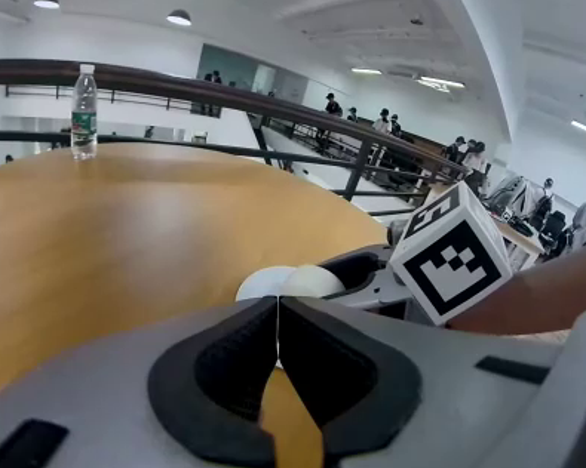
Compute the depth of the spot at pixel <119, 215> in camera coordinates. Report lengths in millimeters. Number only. 311
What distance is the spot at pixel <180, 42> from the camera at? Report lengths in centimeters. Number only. 398.2
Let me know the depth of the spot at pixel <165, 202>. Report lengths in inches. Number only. 15.3
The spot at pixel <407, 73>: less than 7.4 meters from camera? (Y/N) Y.
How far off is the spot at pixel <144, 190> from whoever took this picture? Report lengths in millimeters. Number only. 394
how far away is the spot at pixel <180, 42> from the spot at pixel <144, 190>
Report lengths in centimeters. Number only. 651.2
